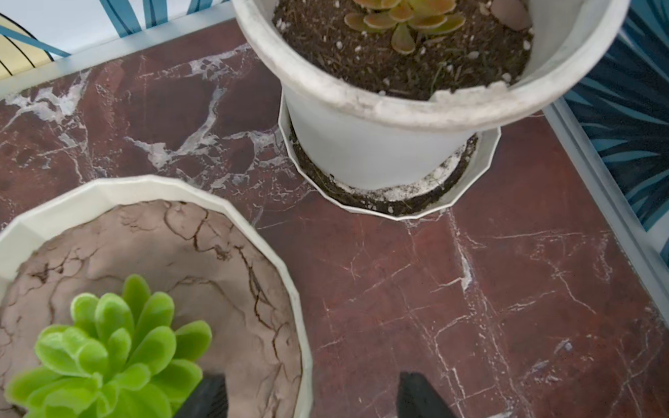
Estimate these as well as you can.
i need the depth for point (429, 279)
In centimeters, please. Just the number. 25.3
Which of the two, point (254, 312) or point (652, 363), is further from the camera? point (652, 363)
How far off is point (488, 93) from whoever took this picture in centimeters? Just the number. 12.4
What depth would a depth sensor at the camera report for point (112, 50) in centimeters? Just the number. 30.3
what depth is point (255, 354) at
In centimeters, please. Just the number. 13.9
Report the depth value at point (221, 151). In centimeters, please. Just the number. 26.8
